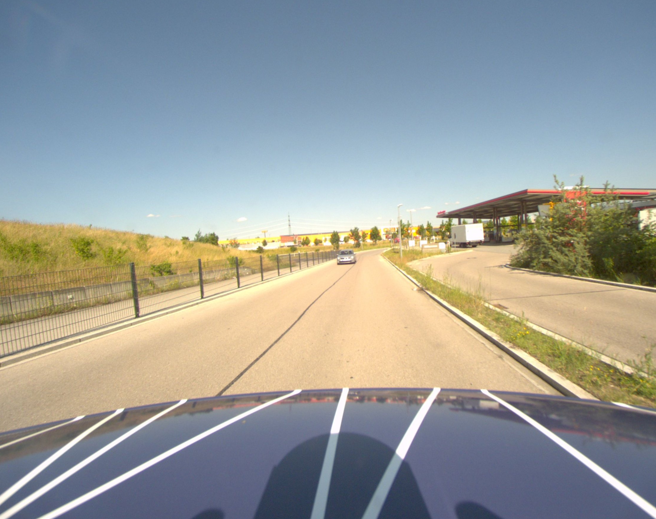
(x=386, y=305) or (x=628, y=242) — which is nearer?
(x=386, y=305)

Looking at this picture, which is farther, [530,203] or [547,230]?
[530,203]

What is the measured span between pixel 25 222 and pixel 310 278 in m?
23.4

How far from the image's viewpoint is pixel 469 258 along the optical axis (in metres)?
22.1

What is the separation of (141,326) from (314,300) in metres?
4.56

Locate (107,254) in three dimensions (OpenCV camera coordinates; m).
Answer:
(-15.03, -0.40, 19.78)

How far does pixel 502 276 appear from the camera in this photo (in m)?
11.2

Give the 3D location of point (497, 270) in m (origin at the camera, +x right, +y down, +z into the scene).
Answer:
(8.65, 0.53, 13.00)

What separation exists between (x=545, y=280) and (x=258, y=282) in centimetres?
1345

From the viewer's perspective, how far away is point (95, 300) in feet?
35.4

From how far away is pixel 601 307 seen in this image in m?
5.60

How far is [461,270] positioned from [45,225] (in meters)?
33.1

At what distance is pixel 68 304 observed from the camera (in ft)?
32.7

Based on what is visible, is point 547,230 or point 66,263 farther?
point 66,263

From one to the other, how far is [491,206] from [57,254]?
4752 centimetres

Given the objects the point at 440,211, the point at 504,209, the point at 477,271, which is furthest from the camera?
the point at 440,211

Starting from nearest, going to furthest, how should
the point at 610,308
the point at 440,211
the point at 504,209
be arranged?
1. the point at 610,308
2. the point at 504,209
3. the point at 440,211

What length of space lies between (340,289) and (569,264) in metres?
8.23

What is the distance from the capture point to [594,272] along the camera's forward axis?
8.75 m

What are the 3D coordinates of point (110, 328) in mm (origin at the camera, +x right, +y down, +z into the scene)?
(-5327, 1683, 7150)

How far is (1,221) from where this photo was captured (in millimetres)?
19163

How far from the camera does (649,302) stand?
5.54 m

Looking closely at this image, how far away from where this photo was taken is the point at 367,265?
22.7 meters
